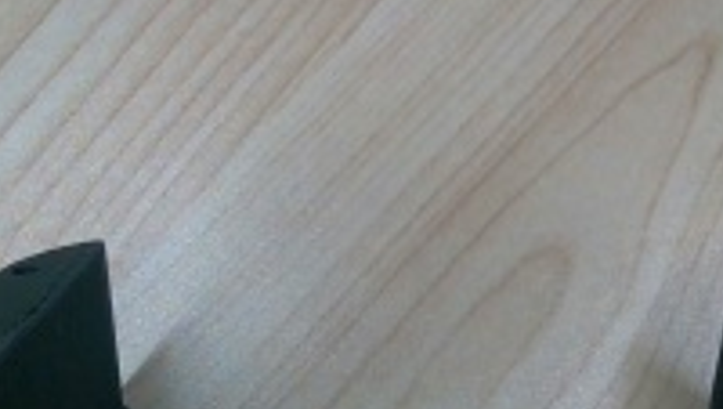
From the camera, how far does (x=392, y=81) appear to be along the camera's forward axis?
0.420 feet

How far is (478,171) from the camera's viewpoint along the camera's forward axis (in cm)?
11.9

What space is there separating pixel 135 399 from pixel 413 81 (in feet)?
0.21

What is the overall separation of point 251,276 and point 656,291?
0.06 m

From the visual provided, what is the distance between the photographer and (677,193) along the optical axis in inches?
4.61

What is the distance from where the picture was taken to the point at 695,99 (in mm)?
126

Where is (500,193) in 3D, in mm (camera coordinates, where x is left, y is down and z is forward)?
(-21, -1, 117)

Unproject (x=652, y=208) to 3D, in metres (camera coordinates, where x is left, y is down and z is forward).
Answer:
(-0.043, 0.001, 0.116)

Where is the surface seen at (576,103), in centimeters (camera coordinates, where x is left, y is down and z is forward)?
(-3.4, -1.6, 12.6)

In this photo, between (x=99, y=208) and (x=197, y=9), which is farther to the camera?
(x=197, y=9)

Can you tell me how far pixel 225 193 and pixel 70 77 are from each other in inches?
1.37

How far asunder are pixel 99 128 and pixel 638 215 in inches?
3.25

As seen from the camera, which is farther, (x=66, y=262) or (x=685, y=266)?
(x=685, y=266)

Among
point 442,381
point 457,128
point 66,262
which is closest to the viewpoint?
point 66,262

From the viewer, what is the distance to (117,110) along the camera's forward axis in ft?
0.41

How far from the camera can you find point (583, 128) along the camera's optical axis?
0.12 meters

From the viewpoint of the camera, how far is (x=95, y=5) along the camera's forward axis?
13.7cm

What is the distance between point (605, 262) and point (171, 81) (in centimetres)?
7.3

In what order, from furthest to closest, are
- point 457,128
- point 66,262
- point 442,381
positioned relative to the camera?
1. point 457,128
2. point 442,381
3. point 66,262

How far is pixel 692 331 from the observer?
4.15 inches

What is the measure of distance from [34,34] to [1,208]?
3.4 cm

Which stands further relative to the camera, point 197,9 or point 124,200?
point 197,9

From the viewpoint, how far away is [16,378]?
64mm
